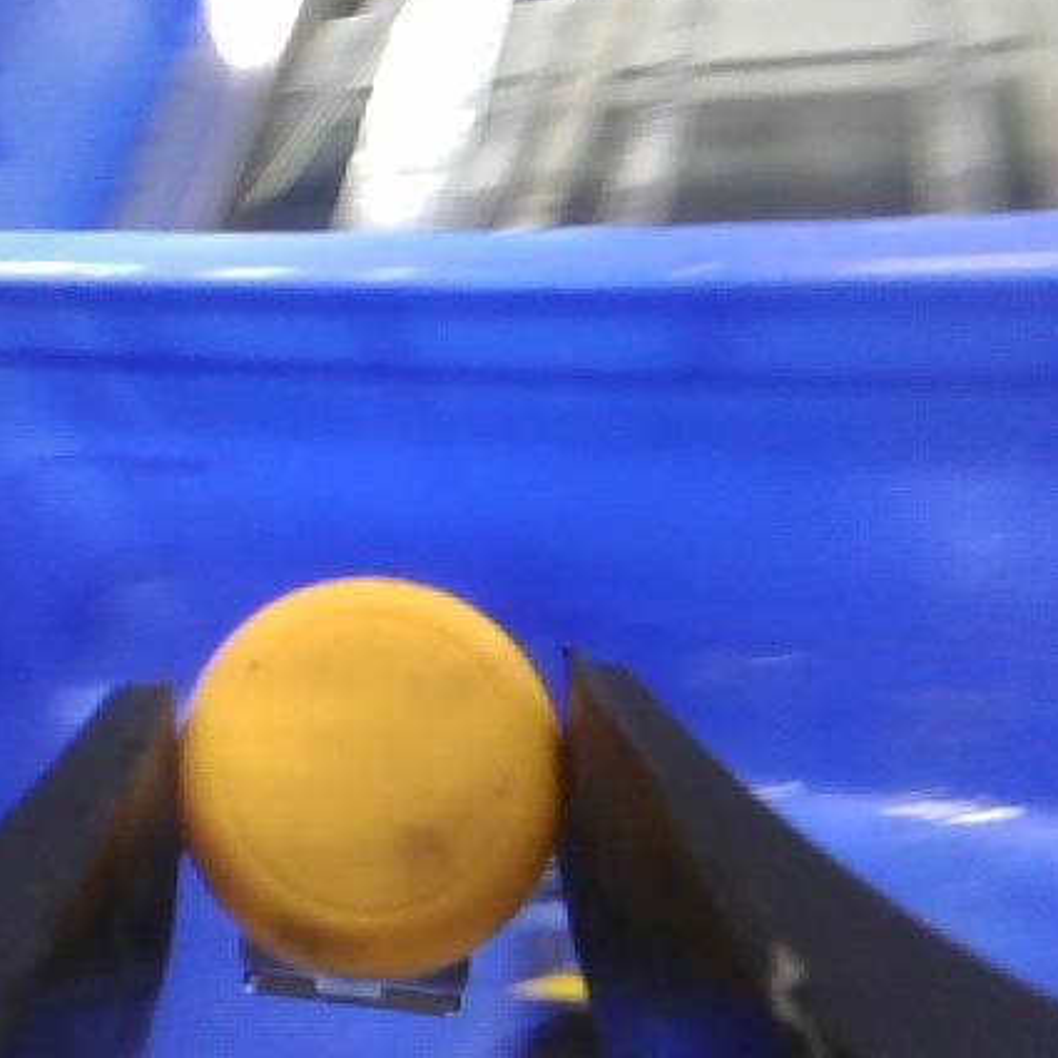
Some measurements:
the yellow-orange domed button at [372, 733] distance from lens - 4.2 inches.
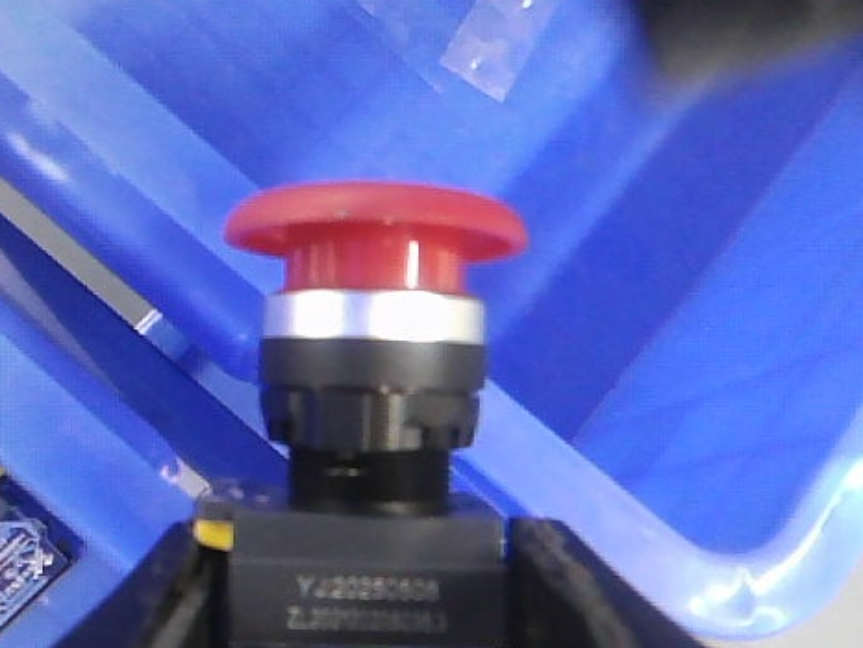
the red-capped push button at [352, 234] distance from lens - 4.0 inches.
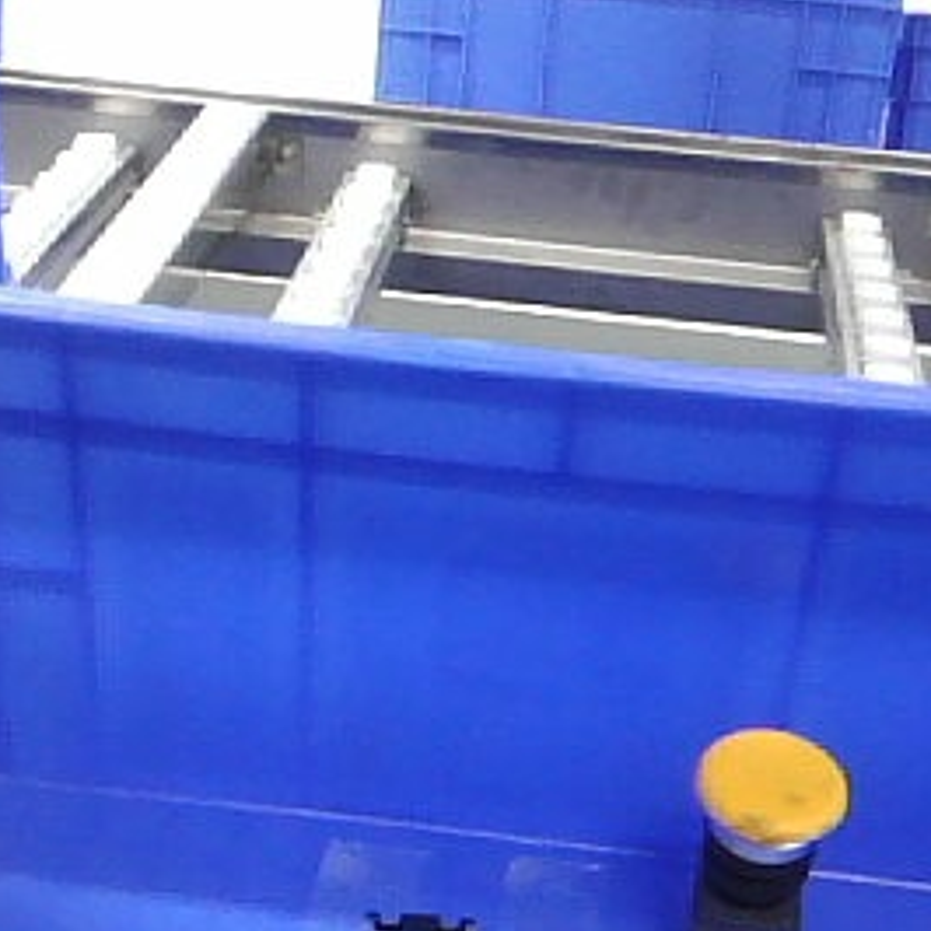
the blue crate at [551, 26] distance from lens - 45.6 inches.
